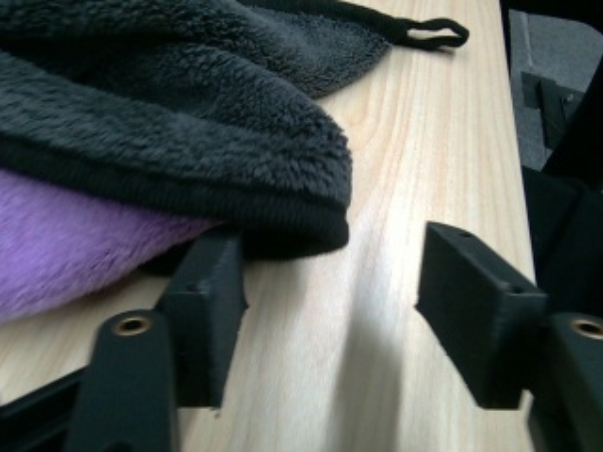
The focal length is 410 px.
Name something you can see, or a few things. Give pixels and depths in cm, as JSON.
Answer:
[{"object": "dark hem", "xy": [147, 185], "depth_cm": 8.6}]

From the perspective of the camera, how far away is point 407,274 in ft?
0.44

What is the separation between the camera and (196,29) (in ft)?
0.39

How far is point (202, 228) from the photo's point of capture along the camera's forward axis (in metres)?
0.10

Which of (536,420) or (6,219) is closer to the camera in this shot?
(536,420)

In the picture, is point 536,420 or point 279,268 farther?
point 279,268

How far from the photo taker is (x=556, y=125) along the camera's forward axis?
4.004 ft

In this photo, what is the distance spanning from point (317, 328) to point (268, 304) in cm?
1.6

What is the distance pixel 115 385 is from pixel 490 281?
0.06 meters

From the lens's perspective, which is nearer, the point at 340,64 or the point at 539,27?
the point at 340,64

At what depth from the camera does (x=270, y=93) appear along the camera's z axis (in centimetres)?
11.5

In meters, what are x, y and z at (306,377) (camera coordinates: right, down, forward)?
(0.001, 0.042, 0.113)

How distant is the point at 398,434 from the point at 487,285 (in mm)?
58

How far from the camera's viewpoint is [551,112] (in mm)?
1252

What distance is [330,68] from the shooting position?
0.17m

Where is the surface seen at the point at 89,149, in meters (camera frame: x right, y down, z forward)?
(-0.045, -0.016, 0.085)

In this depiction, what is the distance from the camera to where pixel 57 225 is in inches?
4.04
